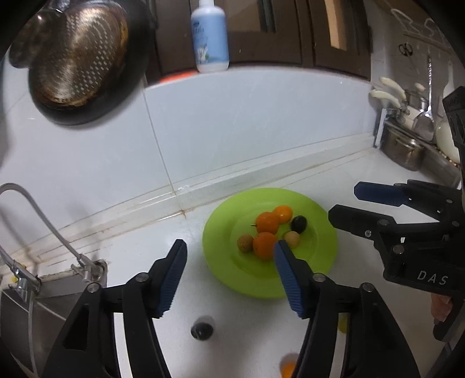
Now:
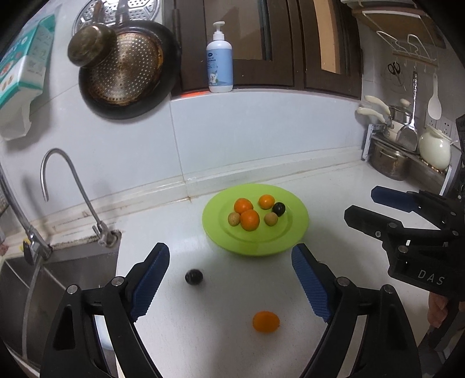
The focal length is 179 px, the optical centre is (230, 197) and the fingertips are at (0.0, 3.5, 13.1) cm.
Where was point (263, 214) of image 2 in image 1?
[280, 233]
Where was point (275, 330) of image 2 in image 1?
out of view
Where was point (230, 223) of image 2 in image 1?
[240, 250]
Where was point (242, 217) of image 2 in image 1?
[255, 240]
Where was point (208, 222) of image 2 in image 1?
[211, 250]
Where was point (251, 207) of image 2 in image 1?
[265, 226]
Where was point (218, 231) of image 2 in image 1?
[225, 262]
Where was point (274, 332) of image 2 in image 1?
out of view
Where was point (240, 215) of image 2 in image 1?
[252, 238]
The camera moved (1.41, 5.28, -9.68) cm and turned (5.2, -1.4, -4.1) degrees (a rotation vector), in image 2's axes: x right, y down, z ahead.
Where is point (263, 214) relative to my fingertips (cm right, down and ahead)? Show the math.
In image 1: (280, 233)
Lens distortion: small
With the camera's turn undone = (280, 233) rotated by (-5.2, 1.4, 4.1) degrees = (283, 254)
Parallax in y = 254 - 214 = 40 px
Pixels from centre = 254 - 197 = 57 px
Depth = (focal length * move down - pixels from centre * move ahead) / parallax = (179 * 5.28 - 57 * (-9.68)) / 40 = (945.12 - (-551.76)) / 40 = 1496.88 / 40 = 37.4 cm
Right of the camera ~ 7.0 cm
Down from the camera ~ 3.7 cm
From the fingertips = (right, down, depth) - fingertips = (7.0, 3.7, 37.4) - (0.0, 3.5, 13.1) = (7.0, 0.2, 24.3) cm
Between the fingers? no
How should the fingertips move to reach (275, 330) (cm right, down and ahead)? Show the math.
In image 1: out of view, so can't triangulate
Depth by eye ~ 17.7 cm
Right of the camera ~ 5.7 cm
Down from the camera ~ 17.0 cm
From the fingertips = (right, down, depth) - fingertips = (5.7, 17.0, 17.7) - (0.0, 3.5, 13.1) = (5.7, 13.5, 4.6) cm
Between the fingers? no
